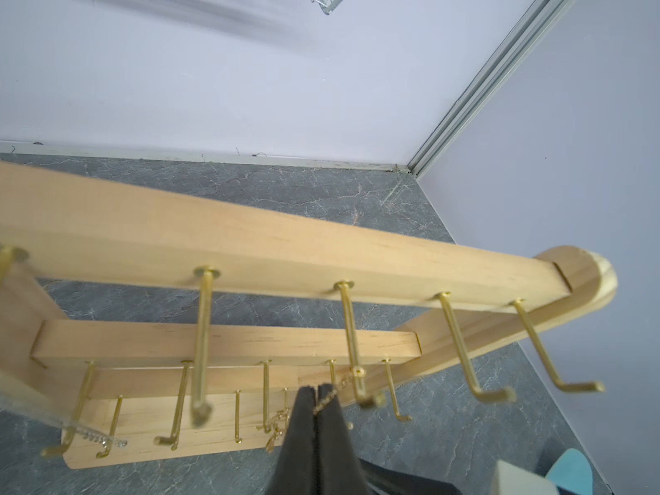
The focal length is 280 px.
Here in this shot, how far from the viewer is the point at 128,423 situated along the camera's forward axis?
22.2 centimetres

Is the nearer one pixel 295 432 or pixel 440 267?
pixel 295 432

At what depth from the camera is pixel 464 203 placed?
2.121 feet

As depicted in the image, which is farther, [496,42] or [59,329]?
[496,42]

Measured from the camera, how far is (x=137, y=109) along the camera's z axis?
38.0 cm

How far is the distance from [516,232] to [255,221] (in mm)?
628

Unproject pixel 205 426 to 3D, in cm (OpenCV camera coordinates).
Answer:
(-11.6, 15.6, 25.2)

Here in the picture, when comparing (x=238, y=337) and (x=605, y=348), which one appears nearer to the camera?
(x=238, y=337)

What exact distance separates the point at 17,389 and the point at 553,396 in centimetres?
66.4

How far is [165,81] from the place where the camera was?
367mm

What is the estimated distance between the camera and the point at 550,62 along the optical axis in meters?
0.512

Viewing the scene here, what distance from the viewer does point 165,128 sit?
1.367 feet

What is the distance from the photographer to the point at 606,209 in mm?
474

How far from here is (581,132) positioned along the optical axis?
0.490m

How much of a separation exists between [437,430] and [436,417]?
14 millimetres

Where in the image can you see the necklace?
(324, 402)

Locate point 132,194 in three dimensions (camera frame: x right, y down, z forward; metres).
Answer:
(-0.046, -0.012, 0.061)

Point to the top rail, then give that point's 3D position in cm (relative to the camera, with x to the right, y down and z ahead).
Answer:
(357, 259), at (0.8, 0.3, 8.2)

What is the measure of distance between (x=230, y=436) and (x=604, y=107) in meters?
0.674
